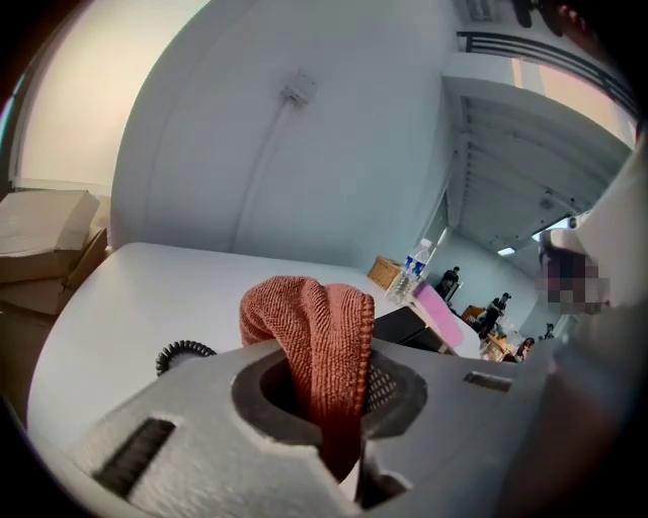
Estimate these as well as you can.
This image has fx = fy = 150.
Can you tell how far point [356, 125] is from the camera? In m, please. Approximately 0.481 m
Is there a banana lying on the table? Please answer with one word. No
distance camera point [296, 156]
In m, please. Approximately 0.425 m
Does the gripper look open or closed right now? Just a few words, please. Partly open, around the cloth
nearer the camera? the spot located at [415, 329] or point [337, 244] The spot located at [415, 329]
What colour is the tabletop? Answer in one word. White
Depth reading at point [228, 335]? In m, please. Approximately 0.170 m
